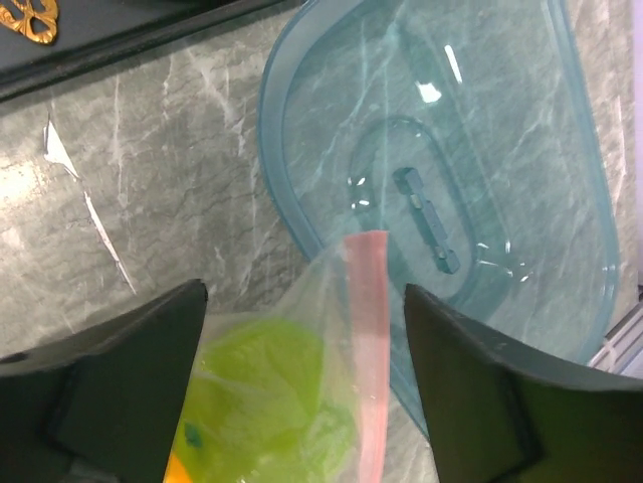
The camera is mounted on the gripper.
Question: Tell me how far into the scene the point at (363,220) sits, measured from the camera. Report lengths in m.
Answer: around 0.30 meters

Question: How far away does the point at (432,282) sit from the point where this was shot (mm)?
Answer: around 349 millimeters

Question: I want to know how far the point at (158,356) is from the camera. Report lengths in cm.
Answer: around 11 centimeters

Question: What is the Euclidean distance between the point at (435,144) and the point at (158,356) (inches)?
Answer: around 11 inches

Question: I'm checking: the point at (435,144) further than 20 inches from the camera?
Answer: no

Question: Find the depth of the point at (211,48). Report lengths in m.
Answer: around 0.23 meters

